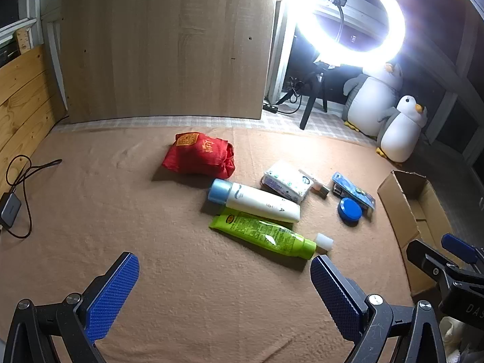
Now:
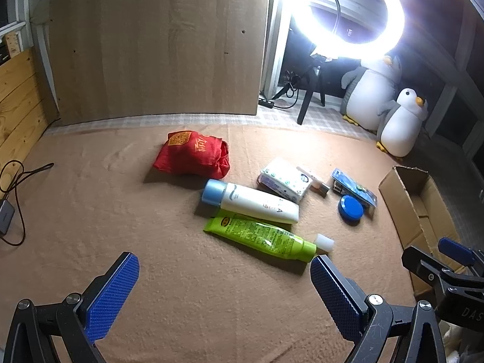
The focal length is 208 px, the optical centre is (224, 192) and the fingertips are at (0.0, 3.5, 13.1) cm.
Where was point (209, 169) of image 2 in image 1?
[215, 169]
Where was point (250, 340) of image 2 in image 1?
[252, 332]
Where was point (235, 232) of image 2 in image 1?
[239, 229]
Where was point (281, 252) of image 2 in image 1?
[282, 248]
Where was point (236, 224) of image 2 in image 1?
[240, 221]
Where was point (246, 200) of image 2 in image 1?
[251, 199]
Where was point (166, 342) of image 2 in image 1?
[171, 334]
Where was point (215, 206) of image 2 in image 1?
[221, 204]
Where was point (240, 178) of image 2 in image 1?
[244, 178]
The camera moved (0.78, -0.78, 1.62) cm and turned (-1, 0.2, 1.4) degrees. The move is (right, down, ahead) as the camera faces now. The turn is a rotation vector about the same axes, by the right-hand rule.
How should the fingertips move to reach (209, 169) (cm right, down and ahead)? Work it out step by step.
Same point in image 1: (215, 169)
Lens distortion: small
With the camera's turn undone = (215, 169) rotated by (1, -0.2, -1.4) degrees = (214, 166)
Disparity in x = 214 − 209 = 5 px, too small to triangulate
Depth by eye ≈ 34.3 cm
Right of the camera ≈ -2.6 cm
Down from the camera ≈ -4.0 cm
From the fingertips = (right, down, depth) − fingertips = (-2.6, -4.0, 34.3) − (0.0, 3.5, 13.1) = (-2.6, -7.5, 21.2) cm
If I closed now, would that point be between the fingertips? no
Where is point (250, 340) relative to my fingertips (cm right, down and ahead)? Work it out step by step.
Same point in image 1: (252, 332)
Lens distortion: too large to triangulate
Depth by eye ≈ 21.2 cm
Right of the camera ≈ 3.2 cm
Down from the camera ≈ 18.5 cm
From the fingertips = (right, down, depth) − fingertips = (3.2, 18.5, 21.2) − (0.0, 3.5, 13.1) = (3.2, 15.0, 8.1) cm
If I closed now, would that point be between the fingertips? no
